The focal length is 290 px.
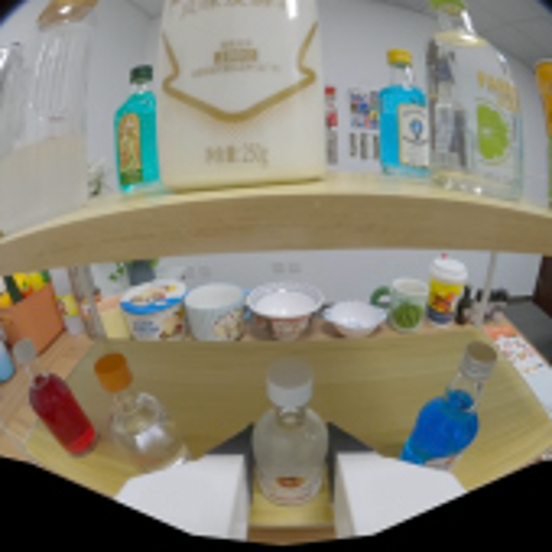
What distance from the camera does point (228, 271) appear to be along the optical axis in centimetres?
204.0

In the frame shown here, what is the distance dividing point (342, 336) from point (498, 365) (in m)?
0.365

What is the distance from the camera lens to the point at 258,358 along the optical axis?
26.8 centimetres

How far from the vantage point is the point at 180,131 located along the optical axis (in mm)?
62

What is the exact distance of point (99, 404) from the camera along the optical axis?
20.3cm

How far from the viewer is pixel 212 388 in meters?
0.231

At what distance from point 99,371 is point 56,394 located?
0.077 m

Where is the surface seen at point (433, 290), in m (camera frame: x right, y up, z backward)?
(0.340, -0.028, -0.547)

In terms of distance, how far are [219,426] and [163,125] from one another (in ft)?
0.656

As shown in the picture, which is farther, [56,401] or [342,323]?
[342,323]

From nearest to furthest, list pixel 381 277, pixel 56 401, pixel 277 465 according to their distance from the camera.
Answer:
pixel 277 465 → pixel 56 401 → pixel 381 277

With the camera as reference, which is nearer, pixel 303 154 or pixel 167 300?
pixel 303 154

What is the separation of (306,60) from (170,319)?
53.0 cm

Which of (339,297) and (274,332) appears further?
(339,297)

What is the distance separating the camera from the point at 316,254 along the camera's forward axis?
6.490ft

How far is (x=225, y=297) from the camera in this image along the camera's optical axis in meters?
0.575

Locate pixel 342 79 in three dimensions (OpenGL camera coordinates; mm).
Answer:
(427, 1313, -1505)

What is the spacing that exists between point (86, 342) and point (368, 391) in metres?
0.645

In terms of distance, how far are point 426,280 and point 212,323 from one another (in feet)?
6.547

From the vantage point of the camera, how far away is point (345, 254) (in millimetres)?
1974

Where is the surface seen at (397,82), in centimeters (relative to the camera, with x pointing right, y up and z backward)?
(8.1, 13.3, -14.5)

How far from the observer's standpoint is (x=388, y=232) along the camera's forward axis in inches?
2.04

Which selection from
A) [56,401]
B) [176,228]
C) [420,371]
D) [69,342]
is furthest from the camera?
[69,342]
